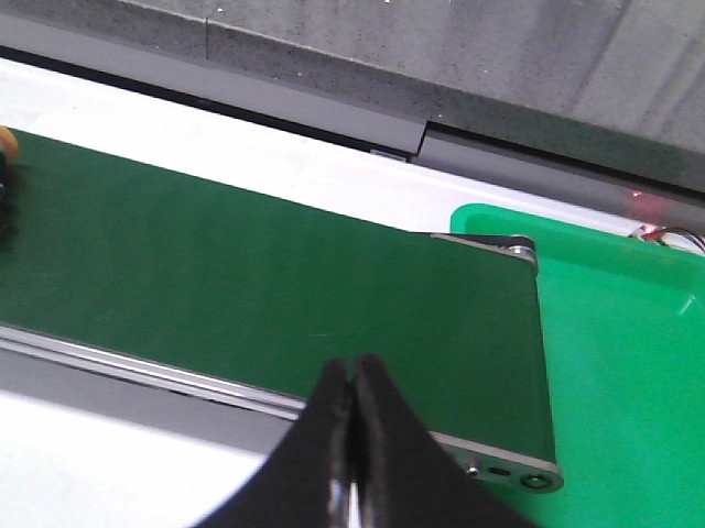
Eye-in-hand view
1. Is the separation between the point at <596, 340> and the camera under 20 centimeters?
nope
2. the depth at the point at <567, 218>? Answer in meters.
0.54
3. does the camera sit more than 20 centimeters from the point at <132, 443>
yep
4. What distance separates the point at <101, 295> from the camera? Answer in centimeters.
30
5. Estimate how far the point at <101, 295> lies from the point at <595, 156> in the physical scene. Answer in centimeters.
44
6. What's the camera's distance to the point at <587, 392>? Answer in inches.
15
